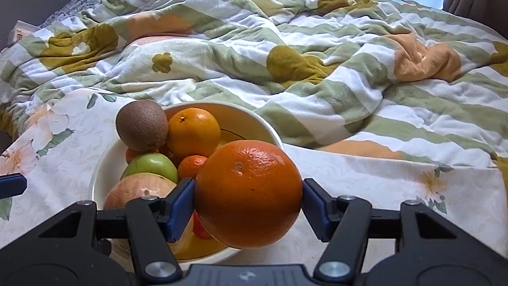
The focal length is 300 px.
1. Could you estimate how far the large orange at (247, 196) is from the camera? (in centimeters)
11.4 cm or so.
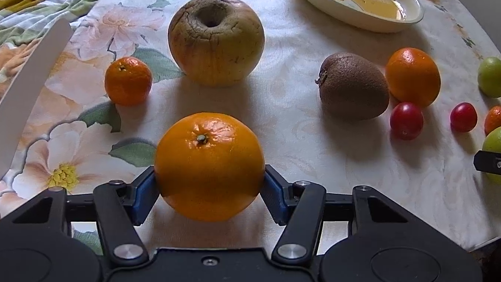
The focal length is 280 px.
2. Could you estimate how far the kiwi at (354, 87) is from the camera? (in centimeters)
17.5 cm or so.
